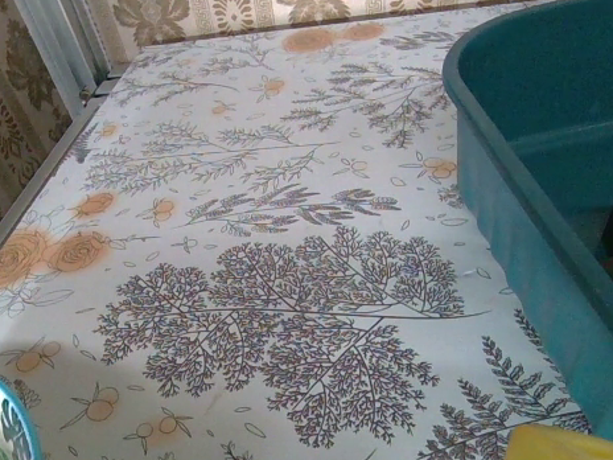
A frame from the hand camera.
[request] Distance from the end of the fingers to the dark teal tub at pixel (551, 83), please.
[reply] 21 cm
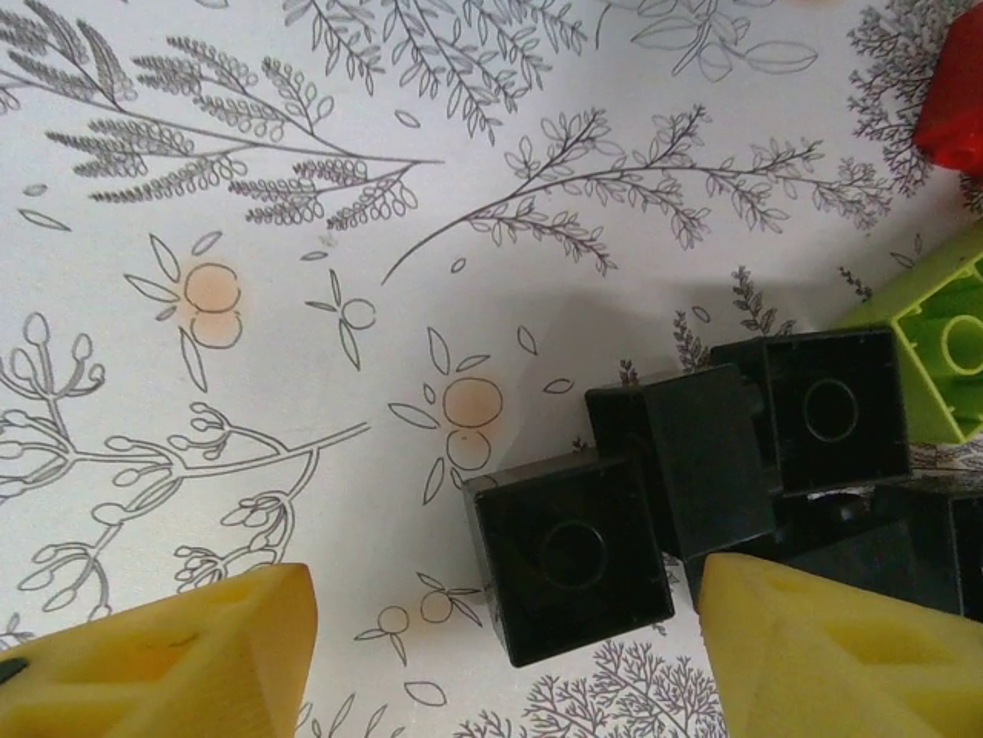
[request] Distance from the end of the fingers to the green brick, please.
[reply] 12 cm
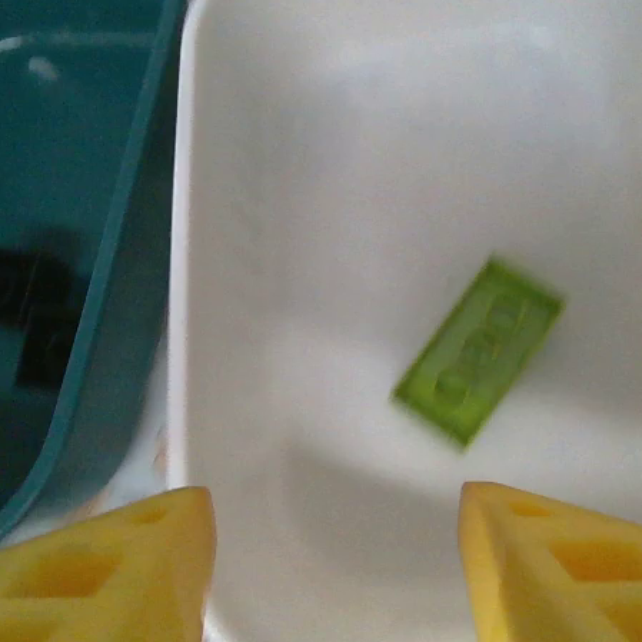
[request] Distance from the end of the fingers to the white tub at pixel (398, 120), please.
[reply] 18 cm
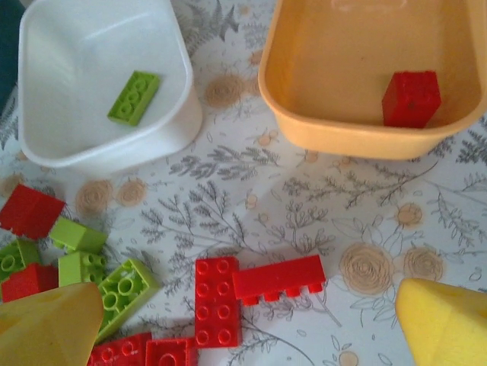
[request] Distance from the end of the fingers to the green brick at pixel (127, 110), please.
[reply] 28 cm
